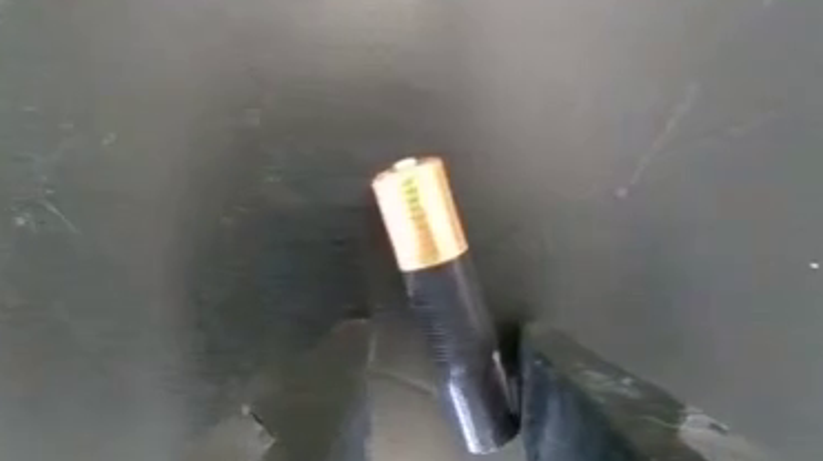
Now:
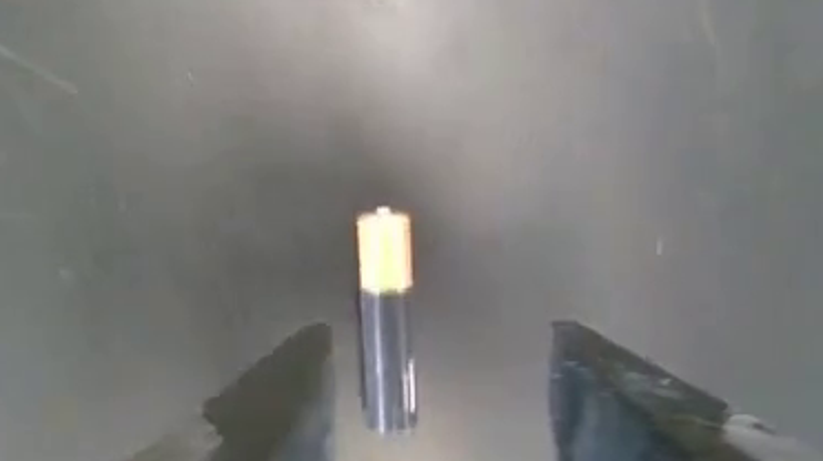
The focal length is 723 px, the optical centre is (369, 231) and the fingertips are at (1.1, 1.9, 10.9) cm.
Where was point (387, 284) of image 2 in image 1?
[432, 256]
